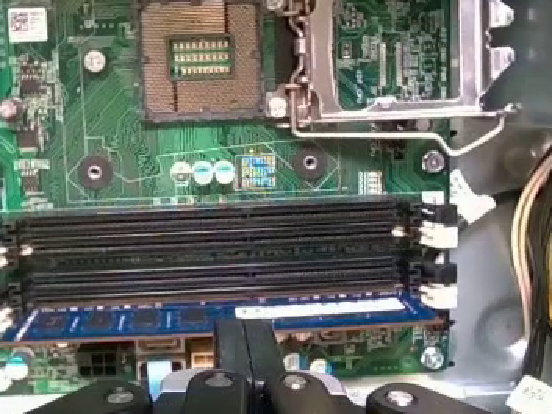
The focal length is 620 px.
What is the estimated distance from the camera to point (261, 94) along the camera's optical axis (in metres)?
0.209

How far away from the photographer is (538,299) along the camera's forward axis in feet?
0.786

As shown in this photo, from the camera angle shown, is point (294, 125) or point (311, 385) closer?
point (311, 385)

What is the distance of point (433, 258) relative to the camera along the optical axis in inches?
8.66

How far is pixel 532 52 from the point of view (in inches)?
7.34

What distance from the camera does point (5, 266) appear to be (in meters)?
0.197

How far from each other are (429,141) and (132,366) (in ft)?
0.422

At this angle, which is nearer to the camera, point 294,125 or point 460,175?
point 294,125

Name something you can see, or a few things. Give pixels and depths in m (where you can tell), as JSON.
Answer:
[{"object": "ram", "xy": [213, 316]}, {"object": "motherboard", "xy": [103, 130], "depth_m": 0.206}, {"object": "processor socket", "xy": [197, 57], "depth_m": 0.206}]

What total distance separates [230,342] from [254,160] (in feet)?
0.264

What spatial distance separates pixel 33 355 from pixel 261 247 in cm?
9.1

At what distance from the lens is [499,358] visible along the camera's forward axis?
0.834ft

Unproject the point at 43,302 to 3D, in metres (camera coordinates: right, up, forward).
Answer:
(-0.080, -0.033, 0.207)

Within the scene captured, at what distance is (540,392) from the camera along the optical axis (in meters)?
0.219

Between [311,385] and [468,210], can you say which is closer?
[311,385]

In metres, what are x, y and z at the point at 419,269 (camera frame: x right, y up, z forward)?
(0.048, -0.021, 0.217)

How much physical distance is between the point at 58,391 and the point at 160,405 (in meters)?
0.120

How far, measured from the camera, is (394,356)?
0.778 feet
